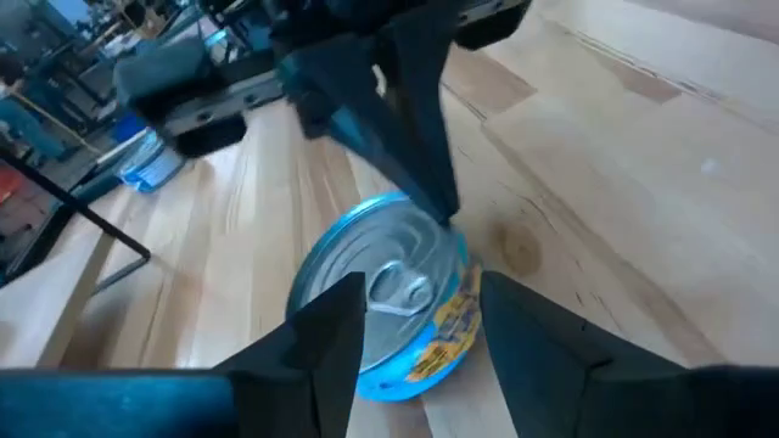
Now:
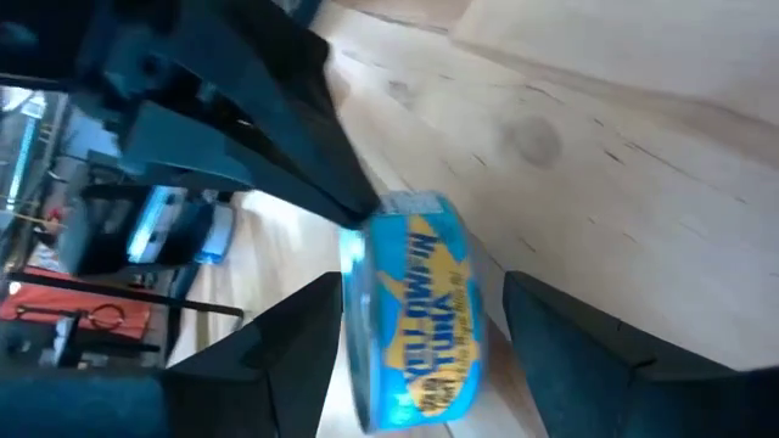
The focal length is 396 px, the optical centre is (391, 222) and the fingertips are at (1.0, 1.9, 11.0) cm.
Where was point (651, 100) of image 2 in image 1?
[625, 269]
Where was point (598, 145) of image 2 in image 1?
[570, 282]
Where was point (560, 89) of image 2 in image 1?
[556, 218]
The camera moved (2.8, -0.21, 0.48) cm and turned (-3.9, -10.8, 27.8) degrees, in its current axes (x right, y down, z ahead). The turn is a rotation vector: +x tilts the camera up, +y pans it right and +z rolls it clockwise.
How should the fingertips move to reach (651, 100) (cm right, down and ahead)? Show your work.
Same point in image 1: (625, 269)
Lens distortion: small
With the camera's turn undone = (625, 269) rotated by (3.9, 10.8, -27.8) degrees = (725, 96)
Parallax in x = 725 - 651 = 74 px
Pixels from centre = 725 - 391 = 334 px
Depth = (focal length * move right - pixels from centre * move ahead) / parallax = (396 * 2.8 - 334 * 0.48) / 74 = (1108.8 - 160.32) / 74 = 948.48 / 74 = 12.8 cm
Right of the camera = (x - centre x) * depth / focal length = (651 - 391) * 12.8 / 396 = 8.4 cm
Down from the camera = (y - centre y) * depth / focal length = (100 - 222) * 12.8 / 396 = -3.9 cm
From the fingertips = (right, down, depth) - fingertips = (8.4, -3.9, 12.8) - (1.0, 1.9, 11.0) = (7.4, -5.8, 1.8) cm
If I closed now, would that point be between the fingertips? no
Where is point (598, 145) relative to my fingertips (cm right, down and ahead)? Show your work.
Same point in image 1: (570, 282)
Lens distortion: small
With the camera's turn undone = (570, 282) rotated by (3.9, 10.8, -27.8) degrees = (669, 141)
Parallax in x = 669 - 598 = 71 px
Pixels from centre = 669 - 391 = 278 px
Depth = (focal length * move right - pixels from centre * move ahead) / parallax = (396 * 2.8 - 278 * 0.48) / 71 = (1108.8 - 133.44) / 71 = 975.36 / 71 = 13.7 cm
Right of the camera = (x - centre x) * depth / focal length = (598 - 391) * 13.7 / 396 = 7.2 cm
Down from the camera = (y - centre y) * depth / focal length = (145 - 222) * 13.7 / 396 = -2.7 cm
From the fingertips = (right, down, depth) - fingertips = (7.2, -2.7, 13.7) - (1.0, 1.9, 11.0) = (6.2, -4.6, 2.7) cm
If I closed now, would that point be between the fingertips? no
